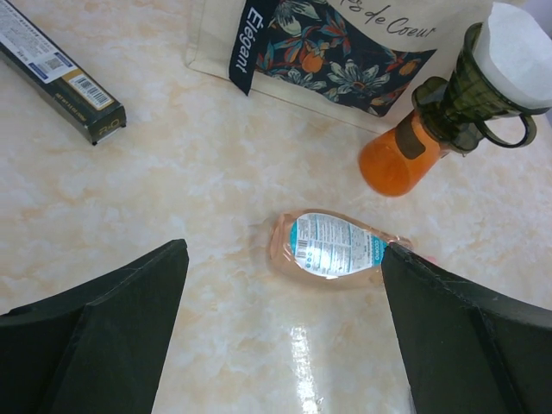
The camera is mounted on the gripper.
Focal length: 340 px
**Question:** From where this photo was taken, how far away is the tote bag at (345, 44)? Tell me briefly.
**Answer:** It's about 15.0 in away.

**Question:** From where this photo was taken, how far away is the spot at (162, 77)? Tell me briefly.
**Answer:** It's about 16.9 in away.

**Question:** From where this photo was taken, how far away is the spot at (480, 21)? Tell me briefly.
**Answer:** It's about 12.9 in away.

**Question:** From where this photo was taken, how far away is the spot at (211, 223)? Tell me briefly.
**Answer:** It's about 14.9 in away.

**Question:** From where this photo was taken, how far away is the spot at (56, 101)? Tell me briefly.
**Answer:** It's about 13.1 in away.

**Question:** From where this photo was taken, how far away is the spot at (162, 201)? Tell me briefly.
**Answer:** It's about 14.5 in away.

